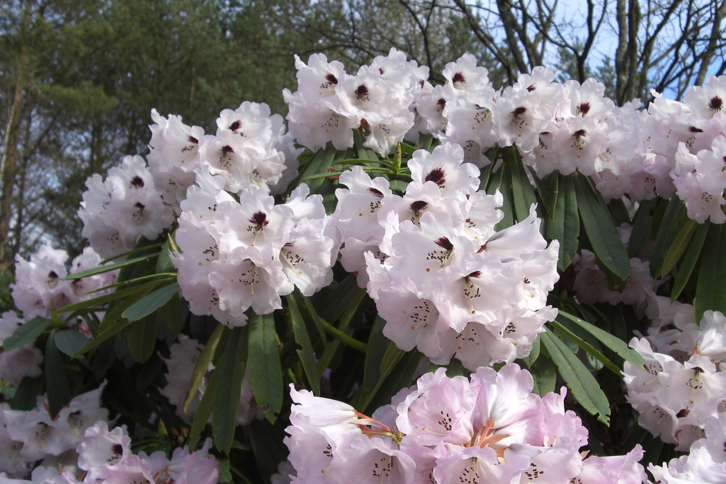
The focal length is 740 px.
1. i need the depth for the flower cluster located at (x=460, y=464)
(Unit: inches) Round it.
23 inches
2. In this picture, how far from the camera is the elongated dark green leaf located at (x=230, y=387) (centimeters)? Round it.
79 centimeters
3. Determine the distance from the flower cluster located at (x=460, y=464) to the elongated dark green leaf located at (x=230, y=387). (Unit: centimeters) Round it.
31 centimeters
